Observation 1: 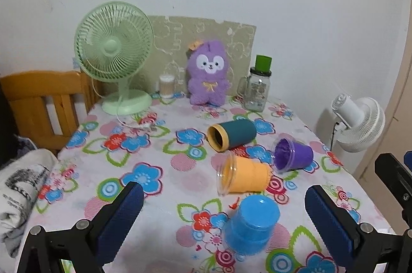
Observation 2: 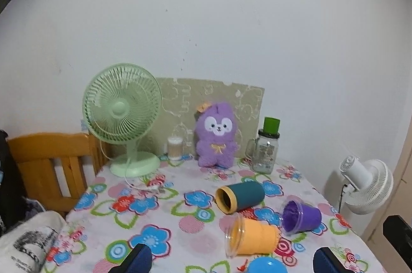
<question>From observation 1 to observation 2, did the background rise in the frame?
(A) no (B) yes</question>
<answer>A</answer>
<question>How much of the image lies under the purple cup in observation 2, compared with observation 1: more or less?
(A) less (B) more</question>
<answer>A</answer>
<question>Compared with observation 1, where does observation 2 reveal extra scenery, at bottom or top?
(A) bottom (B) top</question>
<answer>B</answer>
